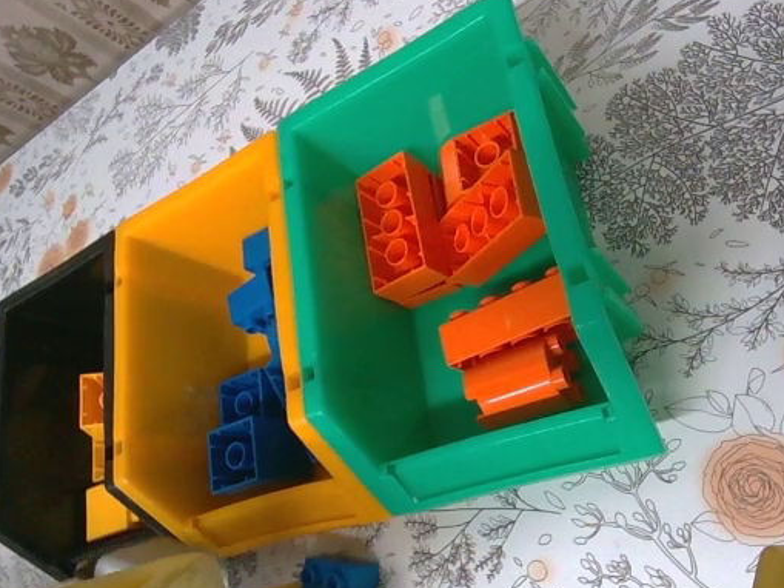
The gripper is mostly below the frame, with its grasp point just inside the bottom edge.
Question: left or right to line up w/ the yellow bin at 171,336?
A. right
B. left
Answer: B

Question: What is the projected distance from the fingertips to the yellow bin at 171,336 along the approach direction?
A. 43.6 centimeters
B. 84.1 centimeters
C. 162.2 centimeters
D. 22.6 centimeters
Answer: D

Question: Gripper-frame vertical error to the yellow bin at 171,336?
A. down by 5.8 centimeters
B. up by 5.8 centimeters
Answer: A

